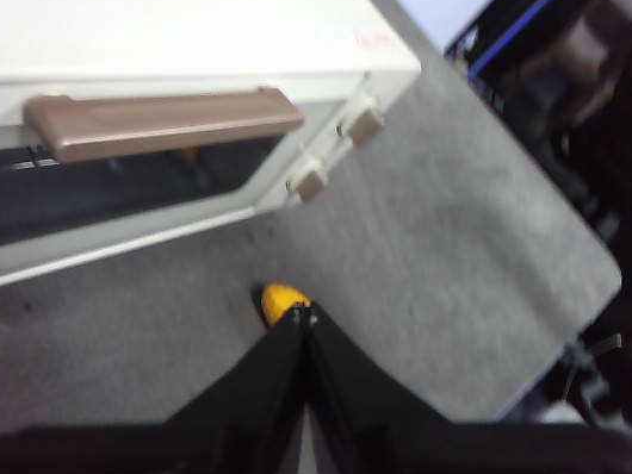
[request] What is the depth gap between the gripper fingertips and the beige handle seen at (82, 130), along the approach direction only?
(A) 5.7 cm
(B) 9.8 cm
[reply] B
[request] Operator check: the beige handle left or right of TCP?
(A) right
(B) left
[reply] B
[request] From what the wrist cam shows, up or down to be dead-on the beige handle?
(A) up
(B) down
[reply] A
